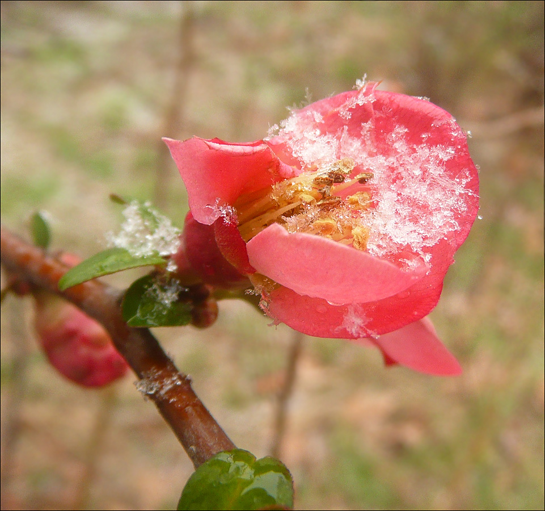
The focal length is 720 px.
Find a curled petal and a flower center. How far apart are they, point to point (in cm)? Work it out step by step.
Curled petal: pixel (354, 313), depth ≈ 8.3 cm
Flower center: pixel (312, 205), depth ≈ 9.0 cm
Difference in the image plane ≈ 1.4 cm
Depth difference = 9.0 - 8.3 = 0.7 cm
Straight-line distance = √(difference in the image plane² + depth difference²) = √(1.4² + 0.7²) = 1.6 cm
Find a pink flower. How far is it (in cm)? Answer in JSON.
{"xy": [341, 217], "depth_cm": 9.1}
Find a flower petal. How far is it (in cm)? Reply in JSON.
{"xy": [326, 268], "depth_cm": 7.7}
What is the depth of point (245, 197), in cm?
9.0
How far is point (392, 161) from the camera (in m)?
0.091
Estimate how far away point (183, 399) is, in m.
0.088
